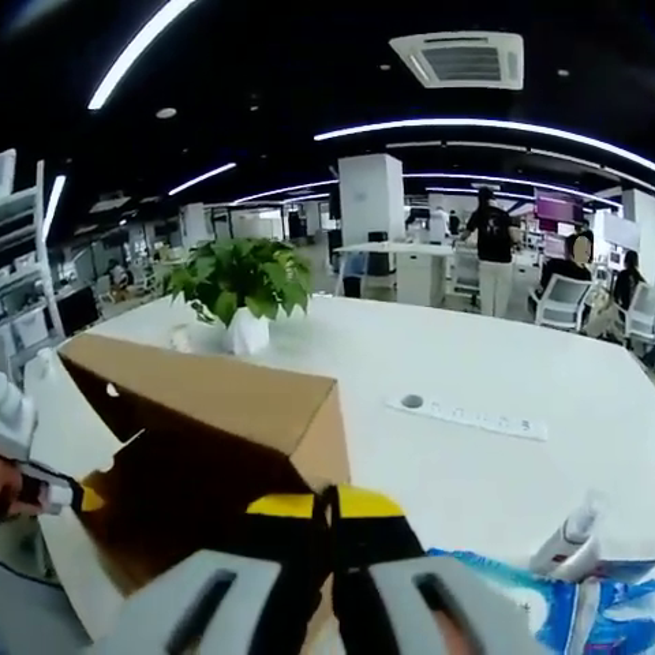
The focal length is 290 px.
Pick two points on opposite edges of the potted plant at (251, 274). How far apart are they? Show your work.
True size ≈ 26.7 cm
Edge pixels: (209, 323), (280, 242)
Apparent size = √((280 - 209)² + (323 - 242)²) = 108 px
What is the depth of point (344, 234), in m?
5.506
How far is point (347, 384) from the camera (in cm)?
57.1
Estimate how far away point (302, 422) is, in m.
0.096
